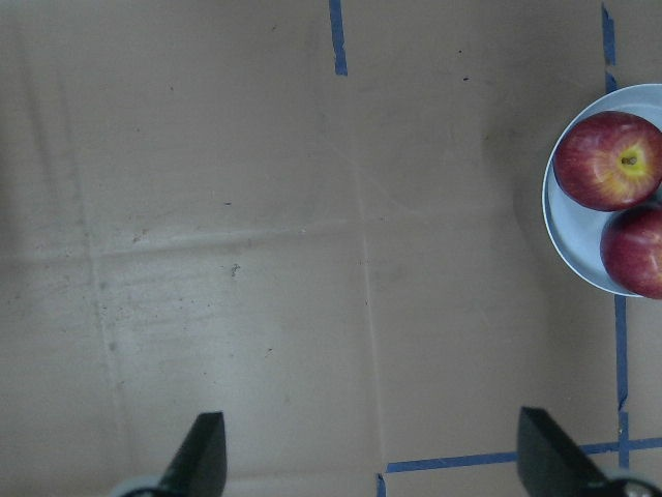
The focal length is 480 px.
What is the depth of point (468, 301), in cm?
44.1
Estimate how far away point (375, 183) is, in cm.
43.0
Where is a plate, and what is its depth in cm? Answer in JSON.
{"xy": [575, 227], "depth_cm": 42.4}
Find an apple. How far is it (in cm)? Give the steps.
Position in the image: (607, 159)
Edges: (607, 111), (607, 210)
Apparent size = 210 - 111 = 99 px
Actual size ≈ 7.7 cm
Distance = focal length · actual size / apparent size = 480 · 7.7 / 99 = 37.3 cm
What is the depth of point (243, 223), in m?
0.435
